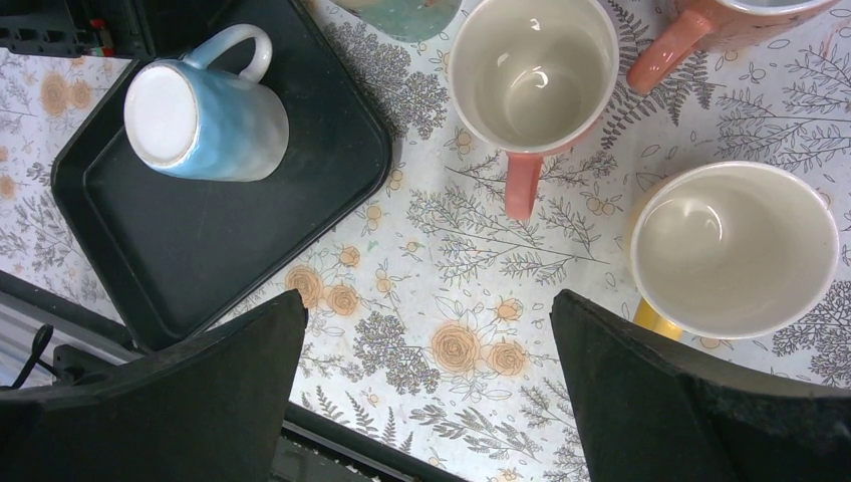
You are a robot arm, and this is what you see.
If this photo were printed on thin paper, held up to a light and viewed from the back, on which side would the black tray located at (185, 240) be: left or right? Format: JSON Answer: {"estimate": "right"}
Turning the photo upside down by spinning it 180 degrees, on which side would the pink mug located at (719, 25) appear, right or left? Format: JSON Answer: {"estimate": "left"}
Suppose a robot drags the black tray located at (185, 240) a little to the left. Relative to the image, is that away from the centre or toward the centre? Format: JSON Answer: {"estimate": "away from the centre"}
